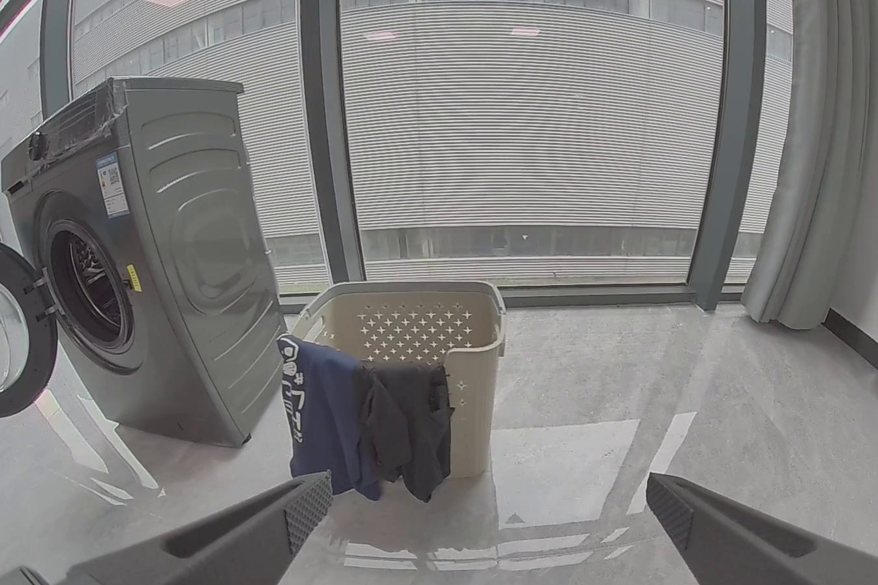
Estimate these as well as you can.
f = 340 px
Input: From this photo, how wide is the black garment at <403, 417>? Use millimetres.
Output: 145 millimetres
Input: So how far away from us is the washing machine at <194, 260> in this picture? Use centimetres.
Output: I'd estimate 56.9 centimetres.
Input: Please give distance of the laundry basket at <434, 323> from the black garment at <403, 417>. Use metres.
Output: Close to 0.284 metres.
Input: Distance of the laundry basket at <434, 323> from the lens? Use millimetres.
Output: Depth: 755 millimetres.
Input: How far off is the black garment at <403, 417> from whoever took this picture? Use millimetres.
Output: About 505 millimetres.
